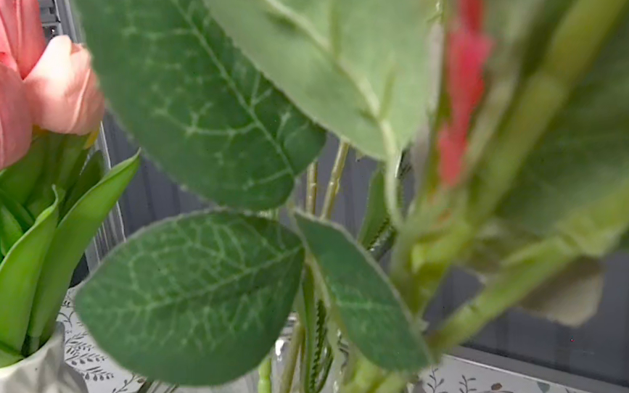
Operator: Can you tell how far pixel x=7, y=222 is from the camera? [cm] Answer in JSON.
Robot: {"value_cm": 23.0}
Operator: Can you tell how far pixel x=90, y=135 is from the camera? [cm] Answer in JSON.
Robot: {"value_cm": 24.6}
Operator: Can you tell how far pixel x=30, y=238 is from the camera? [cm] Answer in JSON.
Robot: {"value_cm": 22.7}
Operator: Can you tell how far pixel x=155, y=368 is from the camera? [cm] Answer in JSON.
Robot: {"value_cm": 8.4}
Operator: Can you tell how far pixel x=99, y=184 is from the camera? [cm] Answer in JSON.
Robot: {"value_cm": 25.1}
